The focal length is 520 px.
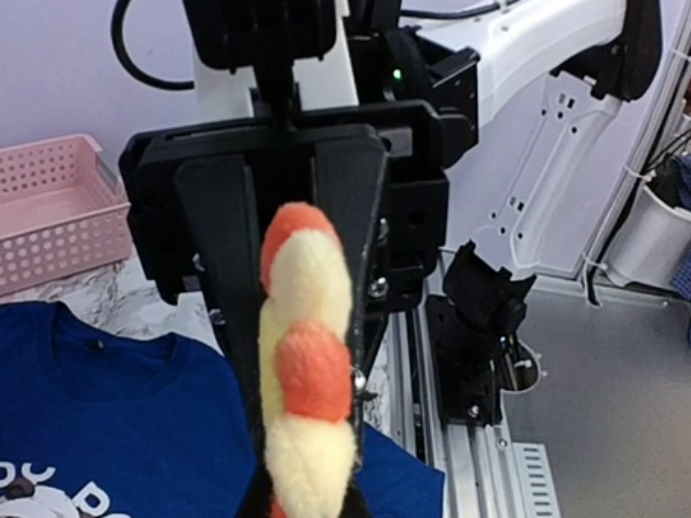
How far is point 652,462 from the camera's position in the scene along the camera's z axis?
503 mm

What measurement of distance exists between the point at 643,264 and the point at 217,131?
0.807 metres

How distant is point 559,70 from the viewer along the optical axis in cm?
40.5

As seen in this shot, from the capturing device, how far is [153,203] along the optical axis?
14.5cm

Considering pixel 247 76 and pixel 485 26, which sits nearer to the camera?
pixel 247 76

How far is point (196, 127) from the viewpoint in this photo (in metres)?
0.151

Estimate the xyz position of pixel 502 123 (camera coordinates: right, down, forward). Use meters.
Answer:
(0.214, -0.179, 0.660)

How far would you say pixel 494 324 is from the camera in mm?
503

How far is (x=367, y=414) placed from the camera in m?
0.484

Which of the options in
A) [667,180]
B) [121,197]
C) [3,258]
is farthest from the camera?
[667,180]

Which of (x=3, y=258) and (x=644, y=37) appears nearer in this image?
(x=644, y=37)

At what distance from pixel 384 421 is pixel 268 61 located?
42.3cm

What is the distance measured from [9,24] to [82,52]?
13.0 centimetres

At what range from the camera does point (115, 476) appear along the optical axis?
36.7 cm

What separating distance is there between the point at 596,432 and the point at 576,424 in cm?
2.7

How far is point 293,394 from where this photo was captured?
2.46 inches

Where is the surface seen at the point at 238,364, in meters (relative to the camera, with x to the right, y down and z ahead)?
(-0.022, 0.022, 0.104)

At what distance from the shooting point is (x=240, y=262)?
0.370ft

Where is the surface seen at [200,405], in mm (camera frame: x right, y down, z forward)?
(-128, 133, 441)

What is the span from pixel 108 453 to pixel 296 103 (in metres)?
0.362

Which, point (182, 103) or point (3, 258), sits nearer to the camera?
point (3, 258)

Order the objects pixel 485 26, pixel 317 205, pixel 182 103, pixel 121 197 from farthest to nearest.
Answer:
pixel 182 103 > pixel 121 197 > pixel 485 26 > pixel 317 205

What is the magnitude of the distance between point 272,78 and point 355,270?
0.059 m
